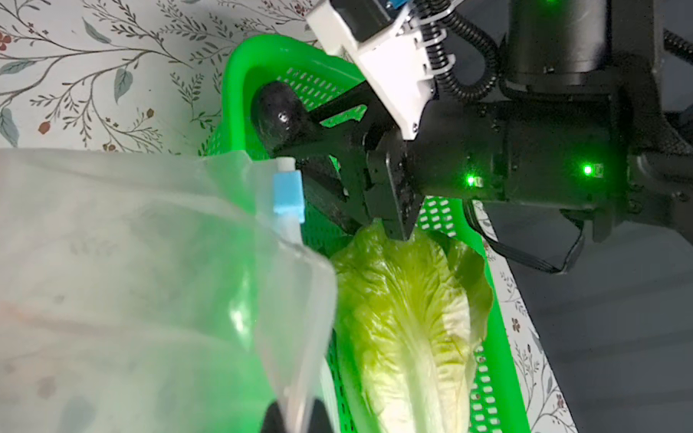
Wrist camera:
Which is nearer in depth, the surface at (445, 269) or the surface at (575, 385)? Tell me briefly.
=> Closer: the surface at (445, 269)
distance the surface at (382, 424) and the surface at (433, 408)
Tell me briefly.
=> Around 3.9 cm, point to point.
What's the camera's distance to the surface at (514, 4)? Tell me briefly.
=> Maybe 27.0 cm.
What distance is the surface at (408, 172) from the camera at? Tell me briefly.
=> 32.5 cm or so.
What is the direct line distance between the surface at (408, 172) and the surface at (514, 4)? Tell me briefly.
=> Roughly 10.8 cm in a straight line.
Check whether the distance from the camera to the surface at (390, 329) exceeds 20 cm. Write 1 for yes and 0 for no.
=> 1
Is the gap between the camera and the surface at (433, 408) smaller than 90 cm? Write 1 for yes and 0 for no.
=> 1
